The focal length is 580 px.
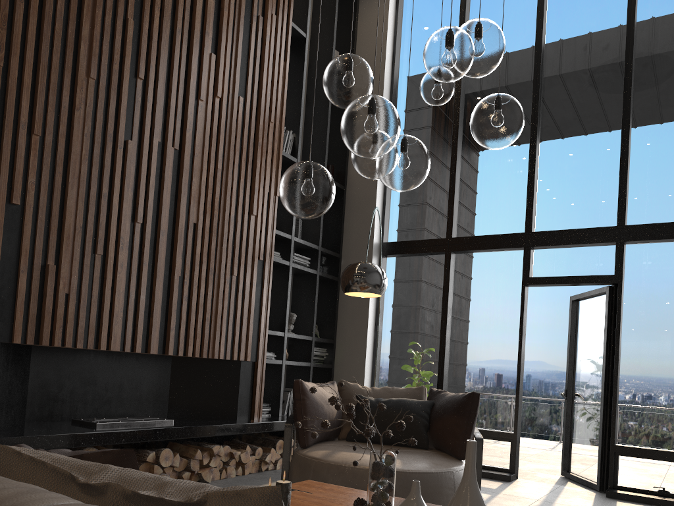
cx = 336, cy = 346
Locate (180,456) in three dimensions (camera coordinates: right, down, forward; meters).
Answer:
(-1.26, 0.88, 4.62)

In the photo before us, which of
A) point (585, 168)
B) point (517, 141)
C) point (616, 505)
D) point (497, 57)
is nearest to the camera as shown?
point (497, 57)

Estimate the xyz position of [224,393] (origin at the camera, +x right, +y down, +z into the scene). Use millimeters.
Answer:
(-1025, 424, 5232)

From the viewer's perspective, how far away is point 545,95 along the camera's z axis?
600 cm

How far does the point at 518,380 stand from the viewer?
5.83 metres

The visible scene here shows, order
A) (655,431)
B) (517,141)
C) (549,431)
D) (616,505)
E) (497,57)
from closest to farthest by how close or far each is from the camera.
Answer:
1. (497,57)
2. (616,505)
3. (655,431)
4. (517,141)
5. (549,431)

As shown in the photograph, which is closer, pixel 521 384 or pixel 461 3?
pixel 521 384

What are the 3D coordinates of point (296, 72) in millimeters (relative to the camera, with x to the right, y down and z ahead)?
(-434, -2938, 6182)

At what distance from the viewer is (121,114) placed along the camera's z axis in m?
4.06

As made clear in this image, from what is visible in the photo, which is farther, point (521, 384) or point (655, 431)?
point (521, 384)

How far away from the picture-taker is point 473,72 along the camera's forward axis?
2356mm

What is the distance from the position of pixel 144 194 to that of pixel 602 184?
428cm

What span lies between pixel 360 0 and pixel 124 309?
17.0ft

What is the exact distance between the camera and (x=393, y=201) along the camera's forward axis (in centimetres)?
688

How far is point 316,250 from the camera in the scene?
21.3ft

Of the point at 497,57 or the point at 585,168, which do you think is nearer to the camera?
the point at 497,57

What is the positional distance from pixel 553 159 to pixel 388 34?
2549 millimetres

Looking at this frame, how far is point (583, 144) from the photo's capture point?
227 inches

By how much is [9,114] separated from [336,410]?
9.68 ft

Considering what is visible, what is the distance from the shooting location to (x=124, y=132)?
412cm

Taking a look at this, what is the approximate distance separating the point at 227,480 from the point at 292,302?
8.13 ft

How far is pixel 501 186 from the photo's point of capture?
6183mm

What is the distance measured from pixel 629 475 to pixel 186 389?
4127 mm
